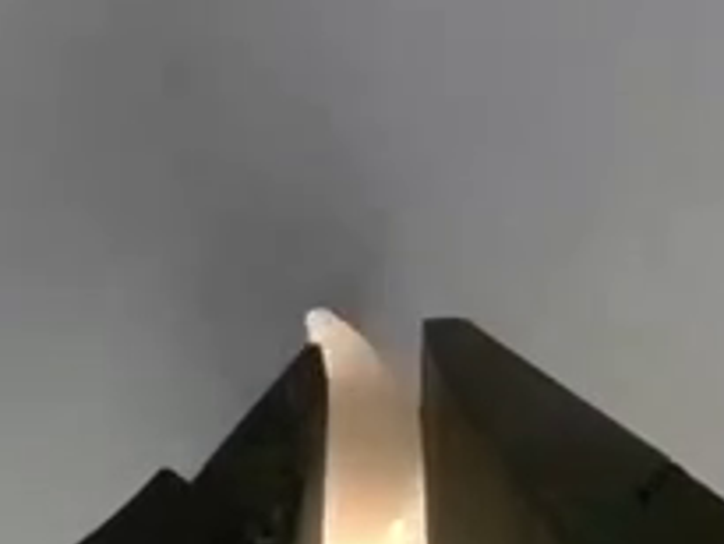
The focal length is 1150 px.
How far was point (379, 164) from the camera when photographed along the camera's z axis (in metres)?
0.12

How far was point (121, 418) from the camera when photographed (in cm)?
12.6

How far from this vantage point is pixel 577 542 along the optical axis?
0.225 feet

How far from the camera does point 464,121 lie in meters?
0.12

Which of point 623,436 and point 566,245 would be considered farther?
point 566,245

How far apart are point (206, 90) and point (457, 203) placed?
0.03 metres

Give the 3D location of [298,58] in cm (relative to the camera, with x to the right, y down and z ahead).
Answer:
(-0.7, -2.2, 11.4)

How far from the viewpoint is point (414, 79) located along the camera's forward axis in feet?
0.39

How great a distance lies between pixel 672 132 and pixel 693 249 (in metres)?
0.01

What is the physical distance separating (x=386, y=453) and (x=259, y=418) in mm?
45

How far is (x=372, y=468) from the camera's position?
0.13 metres

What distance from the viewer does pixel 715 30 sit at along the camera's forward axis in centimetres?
12.4

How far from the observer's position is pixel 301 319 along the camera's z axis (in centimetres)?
12.7

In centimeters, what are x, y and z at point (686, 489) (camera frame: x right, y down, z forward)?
(2.0, 1.3, 7.6)

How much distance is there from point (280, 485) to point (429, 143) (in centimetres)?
5.7

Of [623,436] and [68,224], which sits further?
[68,224]

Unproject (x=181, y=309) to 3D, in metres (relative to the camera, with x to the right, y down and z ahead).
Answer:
(-0.020, 0.004, 0.122)

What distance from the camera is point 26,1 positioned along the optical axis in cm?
10.5

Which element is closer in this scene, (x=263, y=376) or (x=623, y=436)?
(x=623, y=436)

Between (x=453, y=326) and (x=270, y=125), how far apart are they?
2.8 cm

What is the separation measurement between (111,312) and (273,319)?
0.02 meters
